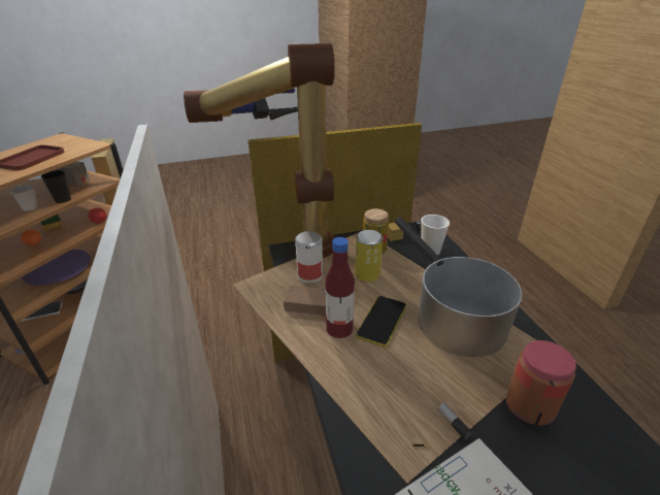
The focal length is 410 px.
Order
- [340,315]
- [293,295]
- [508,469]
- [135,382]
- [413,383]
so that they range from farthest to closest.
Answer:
[293,295], [340,315], [413,383], [508,469], [135,382]

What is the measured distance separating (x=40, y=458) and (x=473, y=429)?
64.4 centimetres

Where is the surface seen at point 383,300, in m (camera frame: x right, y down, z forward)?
(0.127, 0.127, 0.989)

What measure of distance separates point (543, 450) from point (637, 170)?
1506mm

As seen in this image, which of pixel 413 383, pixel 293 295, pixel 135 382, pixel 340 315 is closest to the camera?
pixel 135 382

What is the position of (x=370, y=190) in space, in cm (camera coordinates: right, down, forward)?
(13.8, -19.3, 139.7)

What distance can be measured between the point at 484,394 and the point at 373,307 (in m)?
0.30

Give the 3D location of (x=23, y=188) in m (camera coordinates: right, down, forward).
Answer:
(-1.120, -0.216, 1.509)

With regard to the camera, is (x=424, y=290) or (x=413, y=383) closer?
(x=413, y=383)

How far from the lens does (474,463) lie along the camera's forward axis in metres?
0.66

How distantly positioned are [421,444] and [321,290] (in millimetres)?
415

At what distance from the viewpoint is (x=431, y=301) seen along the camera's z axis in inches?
33.12

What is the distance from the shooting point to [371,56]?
231.8cm

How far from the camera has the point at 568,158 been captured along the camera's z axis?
2020 millimetres

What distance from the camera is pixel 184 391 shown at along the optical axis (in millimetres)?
861

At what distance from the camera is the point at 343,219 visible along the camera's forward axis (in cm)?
142.9

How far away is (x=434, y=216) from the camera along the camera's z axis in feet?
3.80

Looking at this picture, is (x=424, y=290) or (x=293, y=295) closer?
(x=424, y=290)

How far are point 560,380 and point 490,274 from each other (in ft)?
1.05

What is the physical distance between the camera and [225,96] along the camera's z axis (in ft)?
3.50

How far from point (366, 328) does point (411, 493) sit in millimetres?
350

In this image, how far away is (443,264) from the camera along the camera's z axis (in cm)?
95.2
